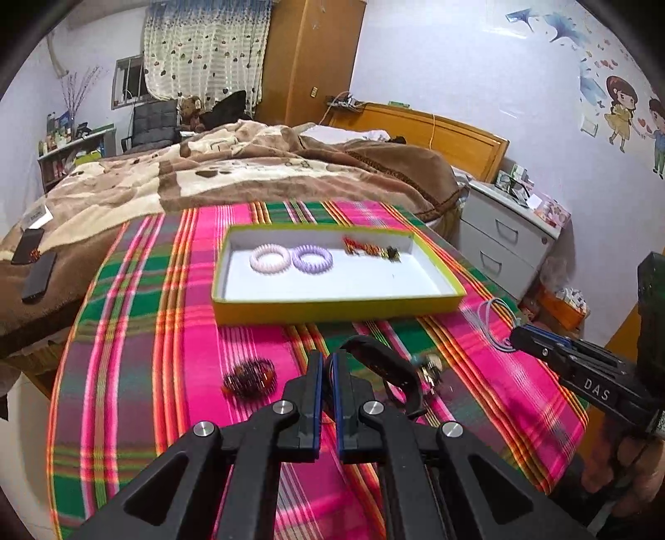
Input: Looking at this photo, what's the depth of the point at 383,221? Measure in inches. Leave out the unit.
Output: 19.1
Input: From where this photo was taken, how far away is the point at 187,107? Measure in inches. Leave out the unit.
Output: 63.4
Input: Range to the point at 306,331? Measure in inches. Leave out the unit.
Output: 9.5
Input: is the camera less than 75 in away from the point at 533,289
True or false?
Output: True
